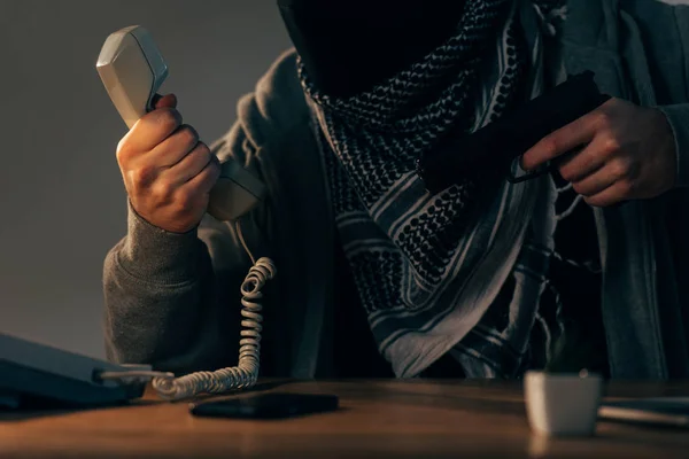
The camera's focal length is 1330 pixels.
Please compute the straight-line distance between the smartphone on table seen at (266, 406) and the coiled telephone cord seen at (246, 345).
(A) 2.1 feet
(B) 0.8 feet
(C) 1.3 feet
=> (C) 1.3 feet
Find the depth of the smartphone on table.
(A) 3.7 feet
(B) 5.3 feet
=> (A) 3.7 feet
What is the distance between the camera and the coiled telephone cord?
(A) 2.4 feet
(B) 1.2 feet
(C) 0.6 feet
(D) 5.0 feet
=> (D) 5.0 feet
In this picture, how far from the camera is the black pistol?
(A) 7.4 feet
(B) 3.4 feet
(C) 11.0 feet
(D) 5.0 feet
=> (D) 5.0 feet
